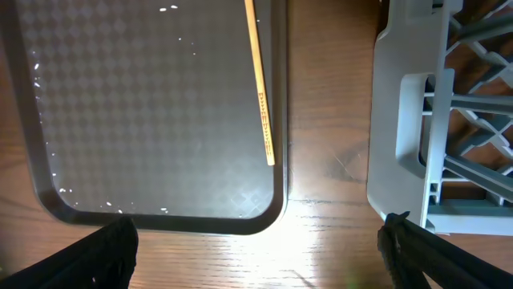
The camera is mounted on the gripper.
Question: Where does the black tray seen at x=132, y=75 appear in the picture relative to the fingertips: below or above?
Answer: above

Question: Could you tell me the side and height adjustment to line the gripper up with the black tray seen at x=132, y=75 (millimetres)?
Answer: 129 millimeters left, 23 millimeters up

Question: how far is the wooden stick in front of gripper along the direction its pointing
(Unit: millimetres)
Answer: 185 millimeters

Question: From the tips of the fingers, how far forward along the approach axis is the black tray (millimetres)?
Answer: 203 millimeters

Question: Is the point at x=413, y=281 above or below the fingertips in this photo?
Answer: below

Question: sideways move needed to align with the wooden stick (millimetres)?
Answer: 2 millimeters right

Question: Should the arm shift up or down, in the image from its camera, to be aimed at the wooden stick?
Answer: up

